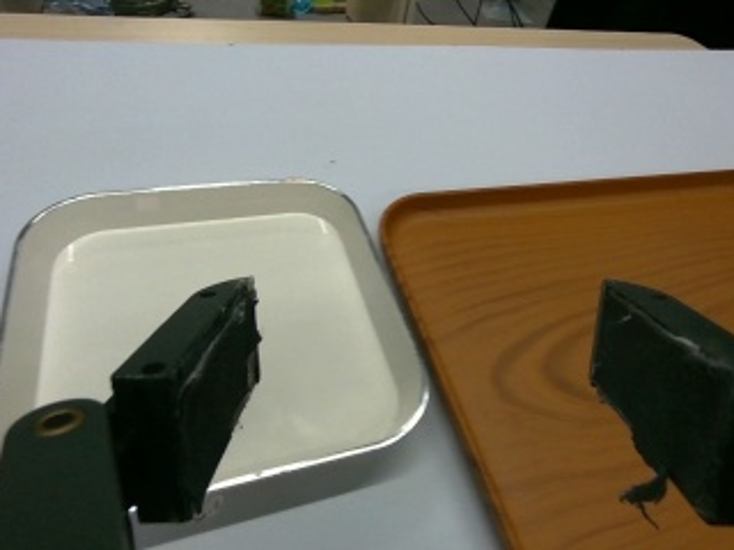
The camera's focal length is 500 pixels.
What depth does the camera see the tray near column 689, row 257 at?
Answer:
0.292 m
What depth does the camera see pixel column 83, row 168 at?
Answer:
0.273 m
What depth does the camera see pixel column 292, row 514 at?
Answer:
0.170 m
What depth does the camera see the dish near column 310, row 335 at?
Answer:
0.222 m
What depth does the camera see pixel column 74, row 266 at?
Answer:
0.230 m
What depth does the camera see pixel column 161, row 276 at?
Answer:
0.234 m
